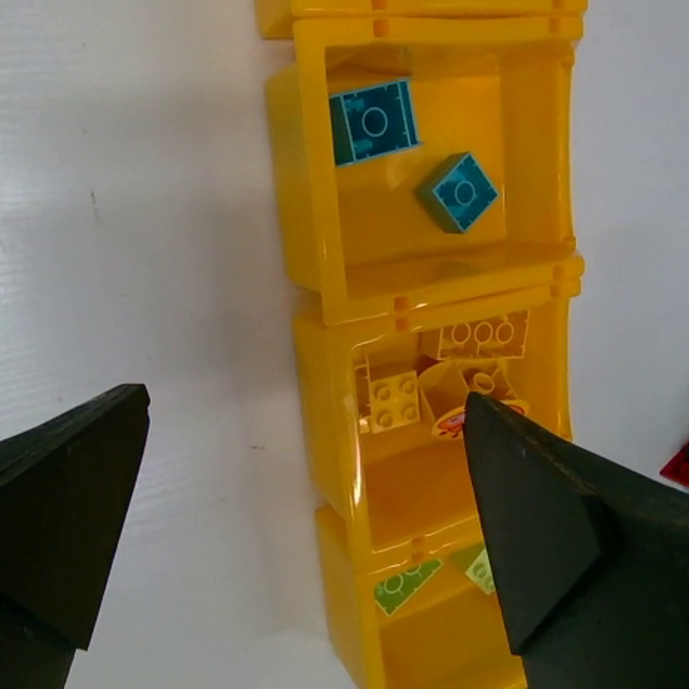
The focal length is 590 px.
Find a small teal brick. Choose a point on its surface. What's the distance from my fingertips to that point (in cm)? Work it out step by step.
Where the fingertips would meet: pixel (302, 402), depth ≈ 14.9 cm
Small teal brick: pixel (456, 194), depth ≈ 31.7 cm
Forward = object depth - fingertip depth = 31.7 - 14.9 = 16.8 cm
Right of the fingertips ≈ 7.7 cm
Down from the fingertips ≈ -9.4 cm
Straight-line distance = sqrt(forward^2 + right^2 + down^2) = sqrt(16.8^2 + 7.7^2 + (-9.4)^2) = 20.7 cm
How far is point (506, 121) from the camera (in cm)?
34.2
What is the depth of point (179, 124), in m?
0.278
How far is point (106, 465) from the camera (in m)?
0.124
